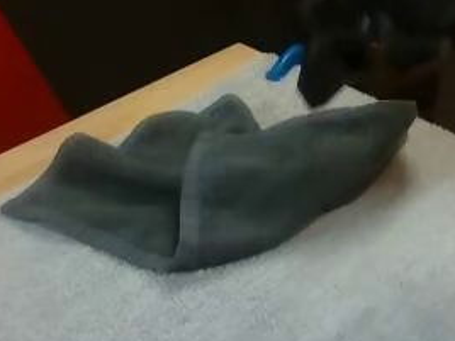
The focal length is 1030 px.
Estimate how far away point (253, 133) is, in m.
0.61
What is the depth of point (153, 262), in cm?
58.0
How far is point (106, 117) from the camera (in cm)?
68.9
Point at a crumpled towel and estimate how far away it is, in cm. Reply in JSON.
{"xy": [214, 178], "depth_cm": 57.5}
